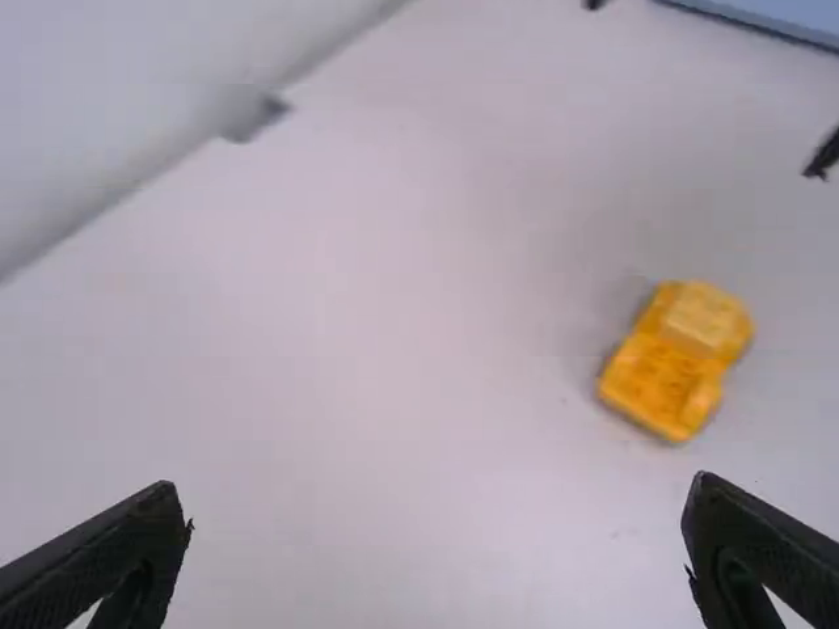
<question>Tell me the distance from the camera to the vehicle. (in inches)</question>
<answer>11.3 inches.</answer>
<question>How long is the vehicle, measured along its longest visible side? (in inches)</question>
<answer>3.6 inches.</answer>
